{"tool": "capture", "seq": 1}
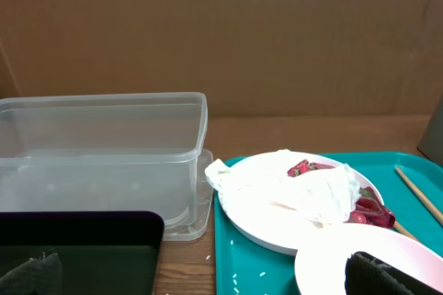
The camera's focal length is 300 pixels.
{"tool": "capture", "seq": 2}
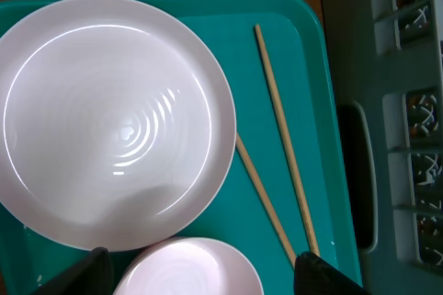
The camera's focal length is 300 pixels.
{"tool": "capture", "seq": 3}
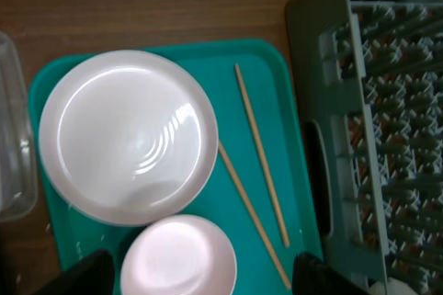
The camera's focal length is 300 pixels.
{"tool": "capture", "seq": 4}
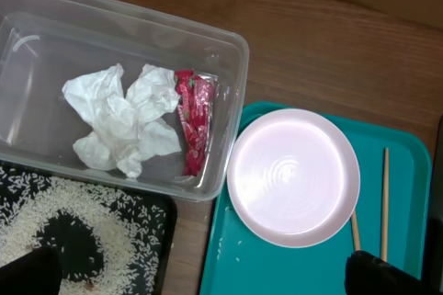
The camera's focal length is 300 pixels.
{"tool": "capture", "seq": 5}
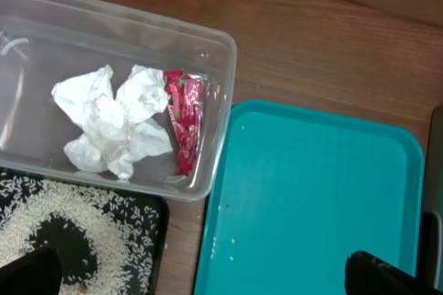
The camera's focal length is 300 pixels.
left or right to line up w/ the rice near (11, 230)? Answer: It's left for the rice near (11, 230).
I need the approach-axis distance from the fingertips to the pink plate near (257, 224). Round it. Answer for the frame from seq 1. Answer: About 19 centimeters along the axis.
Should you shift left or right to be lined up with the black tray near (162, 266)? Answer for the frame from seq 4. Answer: I'm going with left.
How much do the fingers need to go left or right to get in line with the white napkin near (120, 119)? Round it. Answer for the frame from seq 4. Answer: Close to 10 centimeters left.
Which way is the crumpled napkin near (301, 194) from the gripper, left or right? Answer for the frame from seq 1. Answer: The crumpled napkin near (301, 194)? right.
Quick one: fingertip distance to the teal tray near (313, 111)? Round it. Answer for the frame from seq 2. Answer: I estimate 25 centimeters.
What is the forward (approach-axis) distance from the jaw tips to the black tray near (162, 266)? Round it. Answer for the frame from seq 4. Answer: It's 21 centimeters.
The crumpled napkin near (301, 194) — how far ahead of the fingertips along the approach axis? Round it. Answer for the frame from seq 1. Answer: 22 centimeters from the fingertips.
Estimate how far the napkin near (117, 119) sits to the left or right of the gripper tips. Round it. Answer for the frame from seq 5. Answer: That's 10 centimeters left.
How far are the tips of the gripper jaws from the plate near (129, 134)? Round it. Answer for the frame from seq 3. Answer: 26 centimeters, roughly.
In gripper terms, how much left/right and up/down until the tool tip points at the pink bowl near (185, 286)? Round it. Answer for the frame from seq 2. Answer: Move the gripper 2 centimeters left and 14 centimeters down.
